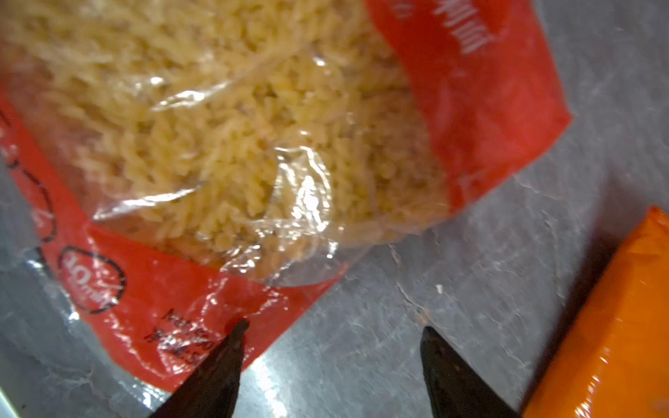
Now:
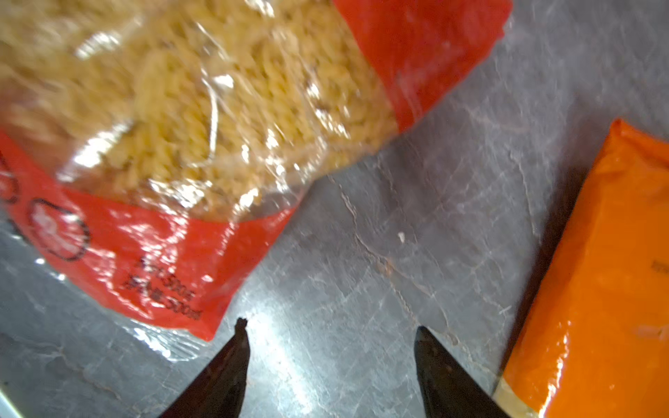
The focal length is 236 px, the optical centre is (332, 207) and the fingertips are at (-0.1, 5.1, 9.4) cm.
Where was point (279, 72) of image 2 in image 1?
[348, 150]
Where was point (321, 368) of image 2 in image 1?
[348, 410]
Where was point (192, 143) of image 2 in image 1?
[248, 204]
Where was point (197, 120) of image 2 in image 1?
[257, 183]
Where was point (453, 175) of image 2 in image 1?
[493, 233]
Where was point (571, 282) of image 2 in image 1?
[597, 352]
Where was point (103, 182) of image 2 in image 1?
[152, 231]
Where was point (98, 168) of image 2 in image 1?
[151, 217]
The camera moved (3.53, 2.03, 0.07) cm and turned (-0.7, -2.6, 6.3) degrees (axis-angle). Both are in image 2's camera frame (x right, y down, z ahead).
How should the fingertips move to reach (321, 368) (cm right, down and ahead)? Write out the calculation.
In image 1: (348, 410)
Lens distortion: small
Corrected for the turn = (348, 410) rotated by (0.7, 2.6, -6.3) degrees = (381, 403)
Disparity in x = 381 − 321 = 60 px
Pixels from centre = 381 − 332 = 49 px
Depth = (focal length × move right − pixels from centre × move ahead) ÷ disparity = (236 × 3.53 − 49 × 0.07) ÷ 60 = (833.08 − 3.43) ÷ 60 = 829.65 ÷ 60 = 13.8 cm
Right of the camera ≈ -0.6 cm
Down from the camera ≈ 8.8 cm
From the fingertips = (right, down, depth) − fingertips = (-0.6, 8.8, 13.8) − (-0.1, 5.1, 9.4) = (-0.5, 3.7, 4.4) cm
Is that point where the fingertips would close? no
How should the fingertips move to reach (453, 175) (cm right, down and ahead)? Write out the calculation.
In image 1: (493, 233)
Lens distortion: small
Corrected for the turn = (493, 233) rotated by (0.7, 2.6, -6.3) degrees = (511, 212)
Disparity in x = 511 − 453 = 58 px
Pixels from centre = 511 − 332 = 179 px
Depth = (focal length × move right − pixels from centre × move ahead) ÷ disparity = (236 × 3.53 − 179 × 0.07) ÷ 58 = (833.08 − 12.53) ÷ 58 = 820.55 ÷ 58 = 14.1 cm
Right of the camera = (x − centre x) × depth ÷ focal length = (453 − 332) × 14.1 ÷ 236 = 7.2 cm
Down from the camera = (y − centre y) × depth ÷ focal length = (175 − 207) × 14.1 ÷ 236 = -1.9 cm
From the fingertips = (right, down, depth) − fingertips = (7.2, -1.9, 14.1) − (-0.1, 5.1, 9.4) = (7.3, -7.0, 4.7) cm
Is that point where the fingertips would close? no
